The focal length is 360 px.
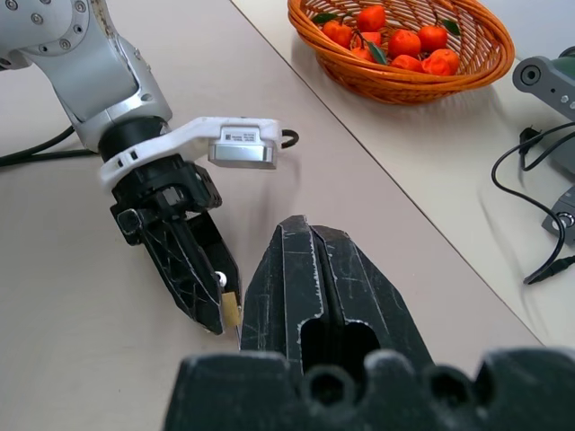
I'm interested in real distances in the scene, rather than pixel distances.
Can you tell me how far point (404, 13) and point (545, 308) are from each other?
16.45 inches

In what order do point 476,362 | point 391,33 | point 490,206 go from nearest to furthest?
1. point 476,362
2. point 490,206
3. point 391,33

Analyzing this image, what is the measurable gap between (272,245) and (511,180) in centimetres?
40.0

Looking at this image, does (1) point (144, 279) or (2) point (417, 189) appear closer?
(1) point (144, 279)

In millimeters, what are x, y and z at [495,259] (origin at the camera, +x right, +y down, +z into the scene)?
(190, 42, 318)

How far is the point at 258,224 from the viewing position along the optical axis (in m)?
0.297

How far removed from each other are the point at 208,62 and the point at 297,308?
416 millimetres

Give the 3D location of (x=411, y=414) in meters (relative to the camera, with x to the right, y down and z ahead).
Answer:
(0.016, 0.025, 0.044)

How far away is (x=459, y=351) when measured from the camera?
26.7 centimetres

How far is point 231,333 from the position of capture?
24.1 cm

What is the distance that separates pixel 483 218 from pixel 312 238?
326 mm

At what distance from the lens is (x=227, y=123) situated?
19.5 centimetres

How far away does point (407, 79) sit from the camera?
1.122 feet

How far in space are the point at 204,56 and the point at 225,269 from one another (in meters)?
0.296

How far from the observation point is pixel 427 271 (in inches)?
11.89

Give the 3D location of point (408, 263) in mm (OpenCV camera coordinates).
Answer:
(106, 42, 304)

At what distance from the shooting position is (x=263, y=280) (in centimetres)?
7.0

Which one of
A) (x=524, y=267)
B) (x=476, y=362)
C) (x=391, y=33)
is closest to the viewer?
(x=476, y=362)

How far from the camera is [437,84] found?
344mm

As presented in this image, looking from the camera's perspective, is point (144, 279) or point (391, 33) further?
point (391, 33)

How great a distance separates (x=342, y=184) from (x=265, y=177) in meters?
0.075

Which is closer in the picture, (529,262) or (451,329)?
(451,329)

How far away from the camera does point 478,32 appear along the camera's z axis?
0.455m
